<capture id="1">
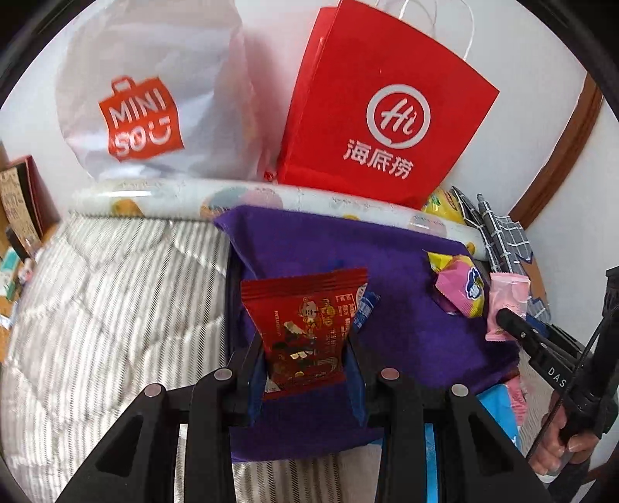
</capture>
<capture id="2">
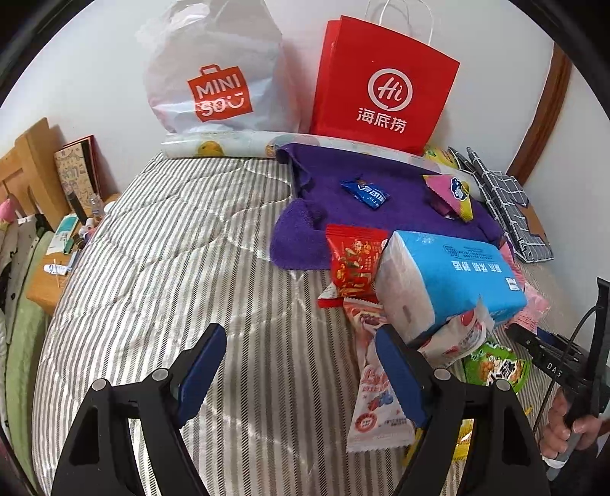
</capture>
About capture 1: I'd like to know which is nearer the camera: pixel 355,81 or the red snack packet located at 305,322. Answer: The red snack packet located at 305,322.
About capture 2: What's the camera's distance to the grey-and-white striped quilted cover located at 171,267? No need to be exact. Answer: Approx. 19cm.
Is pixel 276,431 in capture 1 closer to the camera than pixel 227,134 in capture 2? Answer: Yep.
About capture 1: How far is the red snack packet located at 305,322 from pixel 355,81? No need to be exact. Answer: Approx. 24cm.
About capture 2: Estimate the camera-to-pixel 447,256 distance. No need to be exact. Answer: Approx. 16cm.
